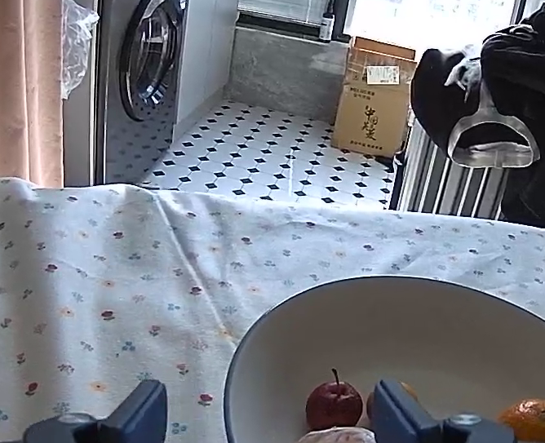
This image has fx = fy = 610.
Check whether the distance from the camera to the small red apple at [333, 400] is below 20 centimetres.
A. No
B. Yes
A
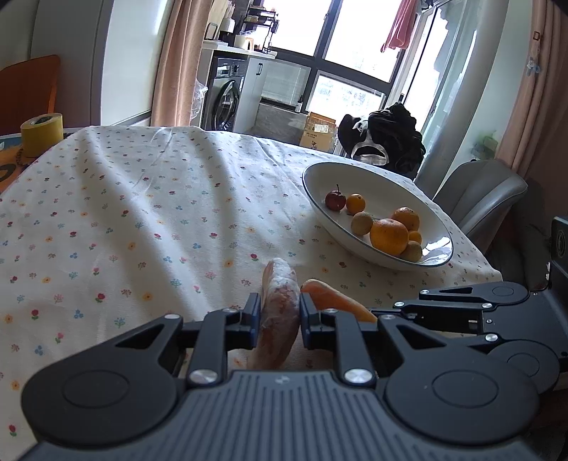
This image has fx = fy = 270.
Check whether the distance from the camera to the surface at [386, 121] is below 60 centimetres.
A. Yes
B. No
B
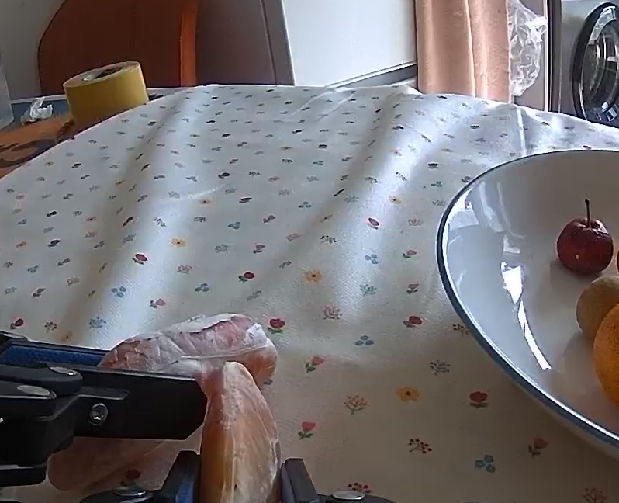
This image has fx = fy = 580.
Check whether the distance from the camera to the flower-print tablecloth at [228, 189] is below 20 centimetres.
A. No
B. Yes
A
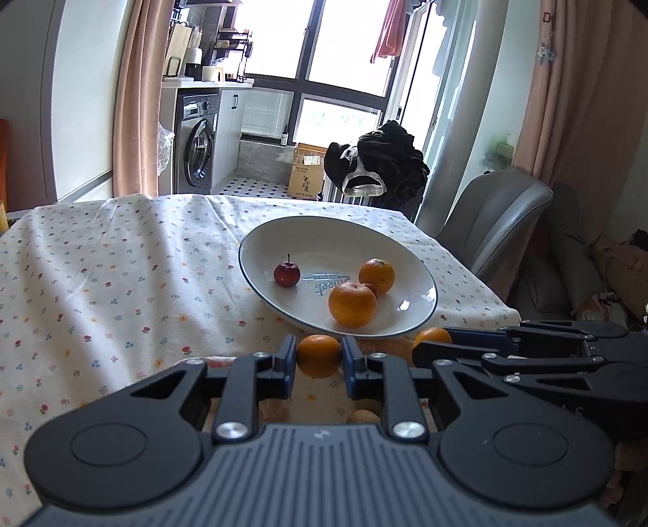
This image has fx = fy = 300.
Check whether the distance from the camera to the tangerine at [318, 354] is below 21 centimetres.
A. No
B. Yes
B
